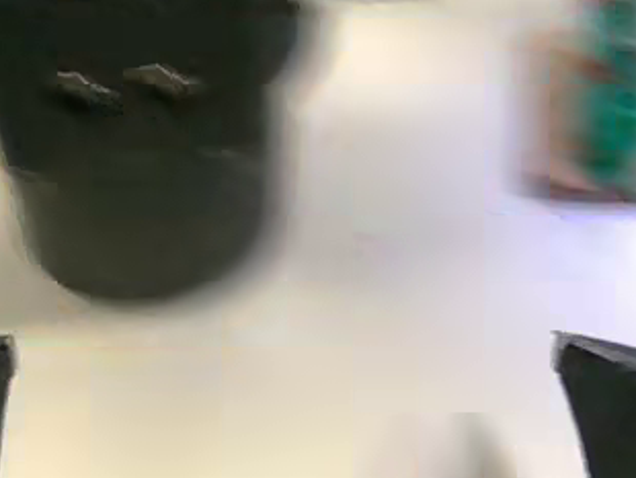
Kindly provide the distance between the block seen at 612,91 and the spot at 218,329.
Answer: 0.093 meters
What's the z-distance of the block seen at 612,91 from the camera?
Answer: 0.166 meters
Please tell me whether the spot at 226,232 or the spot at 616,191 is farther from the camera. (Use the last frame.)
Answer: the spot at 616,191
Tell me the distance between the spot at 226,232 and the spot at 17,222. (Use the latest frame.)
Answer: 0.041 meters
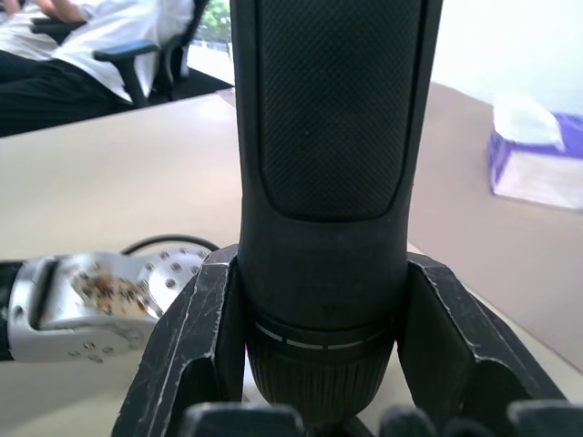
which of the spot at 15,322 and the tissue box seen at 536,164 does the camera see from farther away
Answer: the tissue box seen at 536,164
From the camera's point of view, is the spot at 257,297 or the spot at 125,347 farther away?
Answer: the spot at 125,347
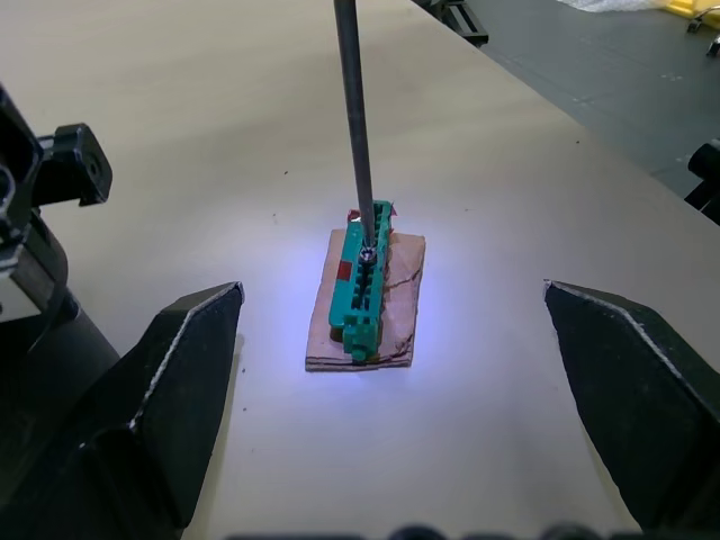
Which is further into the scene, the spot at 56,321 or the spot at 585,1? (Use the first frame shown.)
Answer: the spot at 585,1
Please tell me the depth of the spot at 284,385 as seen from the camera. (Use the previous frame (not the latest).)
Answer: 0.083 meters
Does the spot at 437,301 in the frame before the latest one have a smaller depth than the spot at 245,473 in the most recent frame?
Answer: yes
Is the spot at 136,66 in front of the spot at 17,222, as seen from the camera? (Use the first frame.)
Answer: yes
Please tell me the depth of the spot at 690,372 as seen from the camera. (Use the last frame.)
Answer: 0.062 meters
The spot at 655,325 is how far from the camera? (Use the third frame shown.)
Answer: 0.071 meters
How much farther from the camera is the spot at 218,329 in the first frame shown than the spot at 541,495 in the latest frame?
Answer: 0.040 meters
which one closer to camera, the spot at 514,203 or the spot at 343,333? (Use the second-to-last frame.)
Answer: the spot at 343,333
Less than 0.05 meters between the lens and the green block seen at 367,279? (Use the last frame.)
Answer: no
